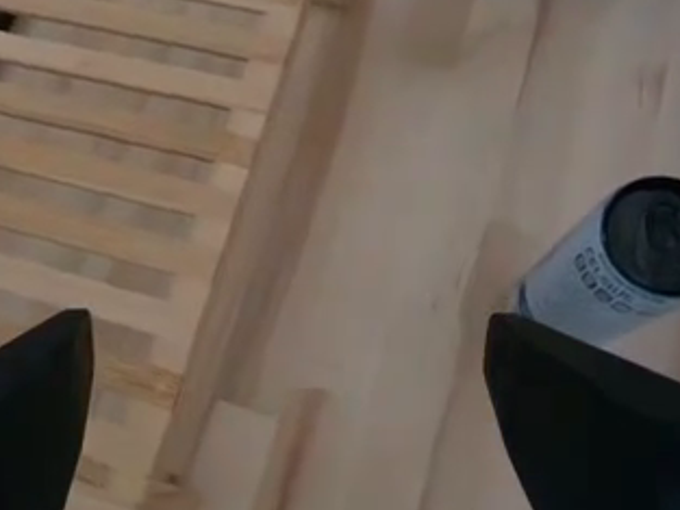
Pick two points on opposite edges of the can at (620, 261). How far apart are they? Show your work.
True size ≈ 5.2 cm
Opposite edges: (590, 211), (654, 317)
Apparent size = √((654 - 590)² + (317 - 211)²) = 124 px
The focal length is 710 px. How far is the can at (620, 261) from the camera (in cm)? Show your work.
Distance from the camera = focal length · true size / apparent size = 710 · 5.2 / 124 = 29.8 cm
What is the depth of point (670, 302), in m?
0.291
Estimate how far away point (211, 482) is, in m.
0.427
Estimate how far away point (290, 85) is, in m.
0.516
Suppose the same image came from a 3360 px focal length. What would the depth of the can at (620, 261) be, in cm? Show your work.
Distance from the camera = focal length · true size / apparent size = 3360 · 5.2 / 124 = 140.9 cm
